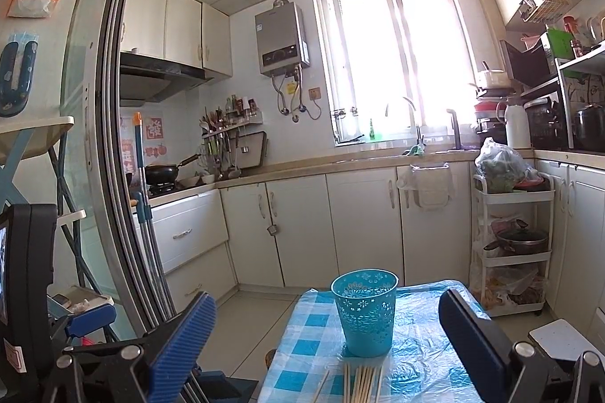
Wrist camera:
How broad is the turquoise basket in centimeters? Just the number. 11.2
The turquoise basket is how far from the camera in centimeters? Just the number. 49.9
